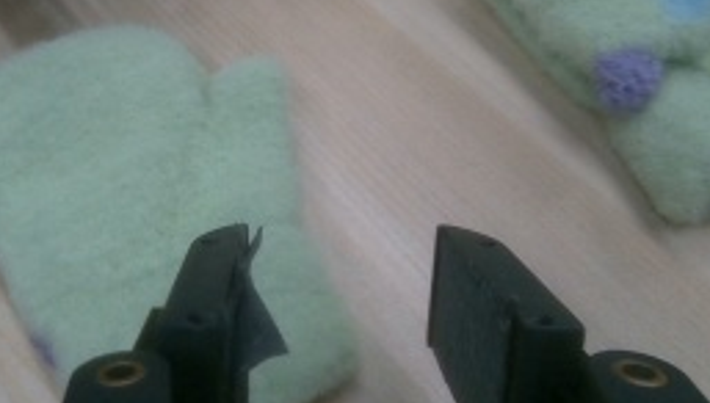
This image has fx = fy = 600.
Of the two, the spot at pixel (95, 216) and the spot at pixel (379, 6), the farther is the spot at pixel (379, 6).
A string stretched from the spot at pixel (343, 153) to the spot at pixel (564, 70) would measure 6.1 centimeters.
Seen from the camera, the spot at pixel (564, 70) lies at a depth of 16.5 centimeters.
Along the camera's viewing axis, the spot at pixel (537, 269) is 14.6 centimeters out.
From where the picture was taken, the spot at pixel (343, 153) is about 16.2 centimeters away.
The spot at pixel (545, 153) is at a depth of 16.3 centimeters.
From the lens, the spot at pixel (302, 180) is about 15.7 centimeters away.
